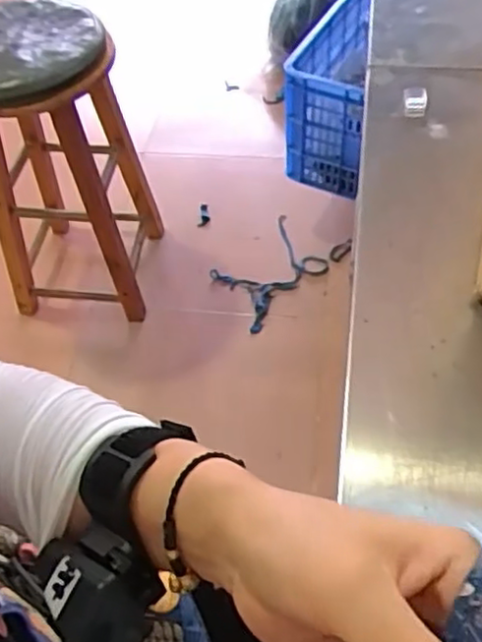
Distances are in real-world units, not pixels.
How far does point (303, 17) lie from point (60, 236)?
0.931m

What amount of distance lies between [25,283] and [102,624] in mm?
1272

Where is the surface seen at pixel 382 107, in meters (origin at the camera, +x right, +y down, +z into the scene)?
(0.115, -0.175, 0.547)

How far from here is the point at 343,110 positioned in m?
1.286

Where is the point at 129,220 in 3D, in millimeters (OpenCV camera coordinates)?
(-274, -246, 1622)

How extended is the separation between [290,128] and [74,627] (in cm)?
125.1

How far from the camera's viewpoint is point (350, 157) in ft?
4.507

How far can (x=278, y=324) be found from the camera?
146.6 centimetres

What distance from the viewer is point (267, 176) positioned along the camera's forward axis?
1666 mm

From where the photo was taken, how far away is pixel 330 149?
4.513 feet

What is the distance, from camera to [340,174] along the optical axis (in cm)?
142.1

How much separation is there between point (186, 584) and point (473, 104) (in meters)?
0.440

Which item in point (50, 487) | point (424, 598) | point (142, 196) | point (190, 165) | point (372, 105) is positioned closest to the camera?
point (424, 598)

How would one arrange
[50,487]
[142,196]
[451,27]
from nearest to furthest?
1. [50,487]
2. [451,27]
3. [142,196]

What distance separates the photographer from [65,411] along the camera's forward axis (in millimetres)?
342

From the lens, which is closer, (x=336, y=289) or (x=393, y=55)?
(x=393, y=55)

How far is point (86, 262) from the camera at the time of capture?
166.2cm

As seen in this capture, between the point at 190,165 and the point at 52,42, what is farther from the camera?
the point at 190,165

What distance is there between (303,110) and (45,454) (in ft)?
3.723

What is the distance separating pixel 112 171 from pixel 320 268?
1.708 feet

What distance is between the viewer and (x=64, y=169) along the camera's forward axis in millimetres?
1492

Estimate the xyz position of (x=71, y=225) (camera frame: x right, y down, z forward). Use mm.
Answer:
(-427, -240, 1659)

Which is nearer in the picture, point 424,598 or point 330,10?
point 424,598
